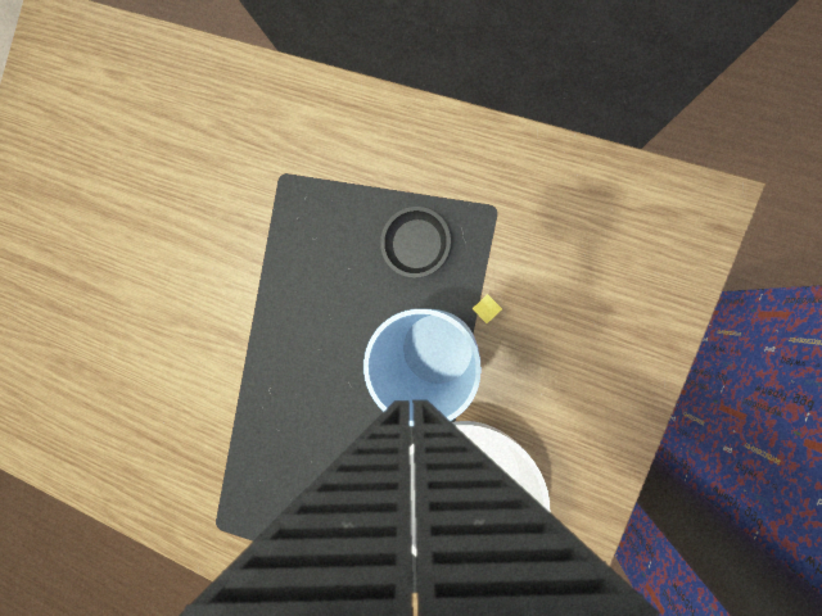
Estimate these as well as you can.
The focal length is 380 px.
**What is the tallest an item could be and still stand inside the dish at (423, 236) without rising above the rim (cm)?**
About 1.2 centimetres.

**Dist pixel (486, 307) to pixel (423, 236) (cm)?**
About 10.1 centimetres.

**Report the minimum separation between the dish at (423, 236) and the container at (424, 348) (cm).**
About 3.7 centimetres.

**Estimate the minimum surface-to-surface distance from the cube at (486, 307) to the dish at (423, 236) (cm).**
About 5.4 centimetres.

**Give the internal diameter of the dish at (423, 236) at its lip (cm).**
About 6.6 centimetres.

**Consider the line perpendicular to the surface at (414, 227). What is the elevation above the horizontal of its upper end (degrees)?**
About 89 deg.

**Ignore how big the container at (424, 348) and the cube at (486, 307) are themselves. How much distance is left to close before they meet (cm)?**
About 1.5 centimetres.

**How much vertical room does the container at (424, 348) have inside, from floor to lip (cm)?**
About 12.3 centimetres.

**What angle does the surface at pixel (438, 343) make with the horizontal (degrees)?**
About 0 deg.

